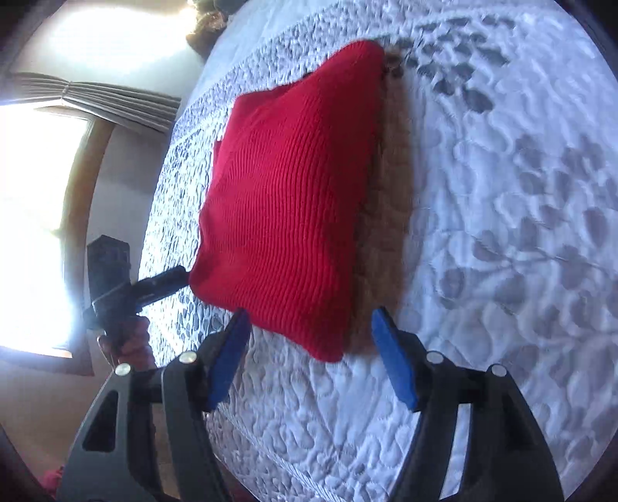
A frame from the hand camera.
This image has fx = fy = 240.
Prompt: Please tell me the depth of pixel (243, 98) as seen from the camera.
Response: 0.23m

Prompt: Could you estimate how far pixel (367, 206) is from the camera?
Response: 0.16m

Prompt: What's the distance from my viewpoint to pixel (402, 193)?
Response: 0.15m

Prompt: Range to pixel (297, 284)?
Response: 0.15m

